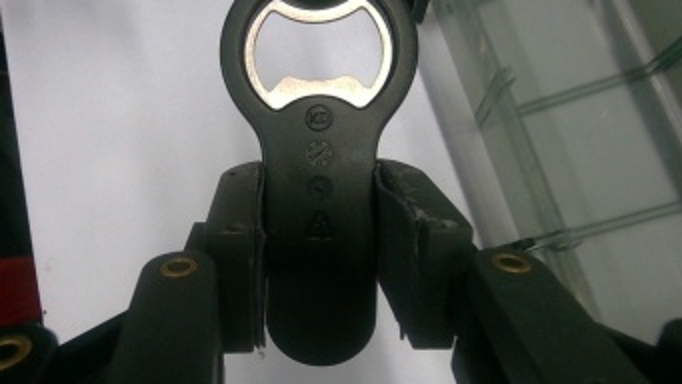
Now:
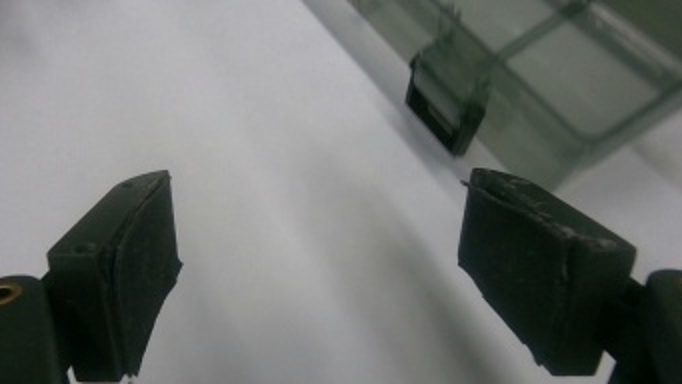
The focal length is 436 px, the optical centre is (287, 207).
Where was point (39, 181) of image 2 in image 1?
[125, 186]
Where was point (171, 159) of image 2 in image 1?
hidden
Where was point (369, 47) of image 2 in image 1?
[475, 163]
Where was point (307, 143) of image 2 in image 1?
hidden
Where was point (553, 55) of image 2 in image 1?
[654, 242]
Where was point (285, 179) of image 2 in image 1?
hidden
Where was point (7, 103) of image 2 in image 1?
[103, 87]
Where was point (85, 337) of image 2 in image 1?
on the gripper
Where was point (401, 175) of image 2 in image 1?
hidden
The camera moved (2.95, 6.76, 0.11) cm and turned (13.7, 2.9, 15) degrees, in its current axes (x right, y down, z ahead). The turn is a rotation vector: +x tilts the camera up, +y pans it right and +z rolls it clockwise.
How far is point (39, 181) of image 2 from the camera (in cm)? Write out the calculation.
In image 1: (125, 186)
Lens distortion: small
Corrected for the turn = (125, 186) rotated by (-13.7, -2.9, -15) degrees = (108, 339)
Parallax in y = 339 - 181 = 158 px
Pixels from centre = 339 - 207 = 132 px
Depth = (focal length * move down - pixels from centre * move ahead) / parallax = (436 * 6.76 - 132 * 0.11) / 158 = (2947.36 - 14.52) / 158 = 2932.84 / 158 = 18.6 cm
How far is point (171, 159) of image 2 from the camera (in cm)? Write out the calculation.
In image 1: hidden, so can't triangulate
Estimated depth ~ 17.1 cm
